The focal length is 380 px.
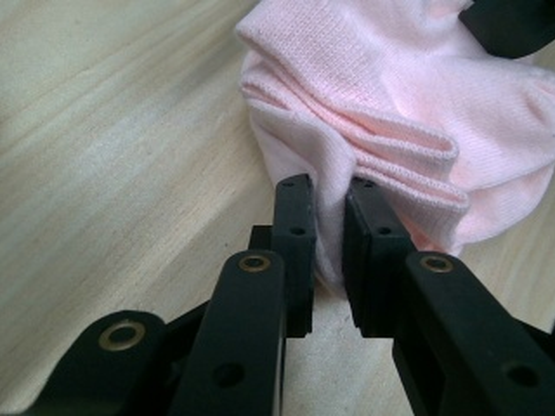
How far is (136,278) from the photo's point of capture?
10.0 centimetres

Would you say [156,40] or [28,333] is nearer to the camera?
[28,333]

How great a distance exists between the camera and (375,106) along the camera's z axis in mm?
91

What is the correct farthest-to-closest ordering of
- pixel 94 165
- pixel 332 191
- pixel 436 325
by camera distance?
pixel 94 165
pixel 332 191
pixel 436 325

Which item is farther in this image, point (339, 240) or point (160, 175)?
point (160, 175)

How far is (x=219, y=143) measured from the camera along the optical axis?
0.118 metres

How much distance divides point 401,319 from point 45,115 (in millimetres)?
105

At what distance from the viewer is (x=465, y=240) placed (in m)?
0.100

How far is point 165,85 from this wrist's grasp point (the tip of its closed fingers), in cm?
6.5

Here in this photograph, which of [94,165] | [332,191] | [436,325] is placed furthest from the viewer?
[94,165]

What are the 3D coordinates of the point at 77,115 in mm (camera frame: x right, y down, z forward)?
(-56, -26, 109)

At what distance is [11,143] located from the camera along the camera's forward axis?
0.336 feet

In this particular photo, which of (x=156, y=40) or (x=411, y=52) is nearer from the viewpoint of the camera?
(x=411, y=52)

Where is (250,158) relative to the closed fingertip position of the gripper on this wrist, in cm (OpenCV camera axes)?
(-2.4, -1.8, 0.8)

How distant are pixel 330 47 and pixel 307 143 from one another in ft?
0.076

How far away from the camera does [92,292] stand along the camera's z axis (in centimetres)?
9.7

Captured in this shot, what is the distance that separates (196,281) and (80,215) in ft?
0.114

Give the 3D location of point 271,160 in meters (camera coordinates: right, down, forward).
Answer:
(-0.001, -0.013, 0.103)

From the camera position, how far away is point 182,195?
110 millimetres

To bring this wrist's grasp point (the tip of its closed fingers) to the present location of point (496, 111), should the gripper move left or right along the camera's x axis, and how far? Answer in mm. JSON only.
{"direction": "right", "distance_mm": 40}

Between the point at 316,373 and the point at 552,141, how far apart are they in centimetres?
8.7

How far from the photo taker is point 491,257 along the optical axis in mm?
131

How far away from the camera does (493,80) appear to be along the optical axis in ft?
0.303

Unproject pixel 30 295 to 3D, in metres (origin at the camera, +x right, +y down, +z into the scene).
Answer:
(-0.059, 0.021, 0.093)

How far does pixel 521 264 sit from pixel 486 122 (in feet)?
0.226

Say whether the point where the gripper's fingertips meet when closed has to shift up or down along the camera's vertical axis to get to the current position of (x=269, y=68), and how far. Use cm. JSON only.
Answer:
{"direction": "up", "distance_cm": 3.6}

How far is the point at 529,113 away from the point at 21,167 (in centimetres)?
13.1
